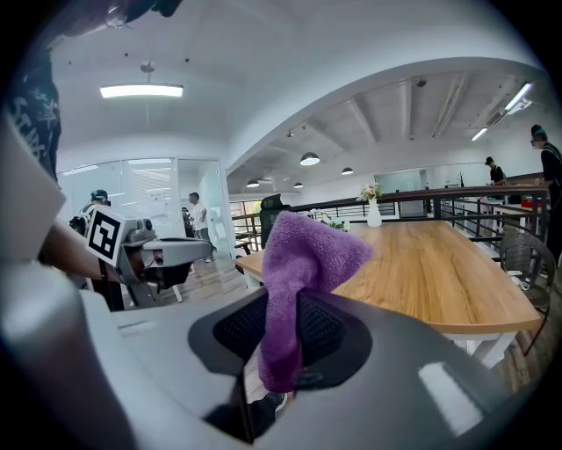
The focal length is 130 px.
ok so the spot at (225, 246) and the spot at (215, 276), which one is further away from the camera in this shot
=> the spot at (225, 246)
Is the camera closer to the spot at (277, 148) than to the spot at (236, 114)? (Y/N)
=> N
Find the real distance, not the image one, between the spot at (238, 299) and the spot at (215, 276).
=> 2.58 m
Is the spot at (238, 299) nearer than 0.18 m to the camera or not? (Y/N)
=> Y
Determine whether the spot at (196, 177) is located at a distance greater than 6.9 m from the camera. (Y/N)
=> N
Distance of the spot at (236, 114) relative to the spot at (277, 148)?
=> 2.17 m
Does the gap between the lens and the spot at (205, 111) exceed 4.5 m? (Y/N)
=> N
